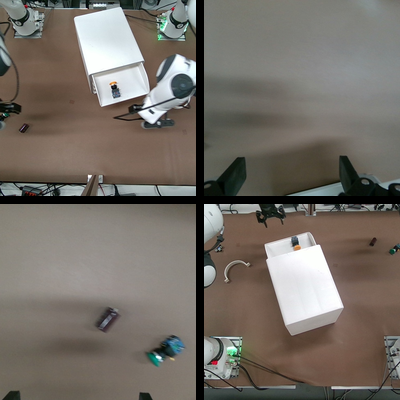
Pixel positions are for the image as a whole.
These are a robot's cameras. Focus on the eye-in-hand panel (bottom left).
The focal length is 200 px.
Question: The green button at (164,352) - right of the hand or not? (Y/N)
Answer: Y

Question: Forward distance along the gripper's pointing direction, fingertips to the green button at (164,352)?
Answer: Estimated 285 mm.

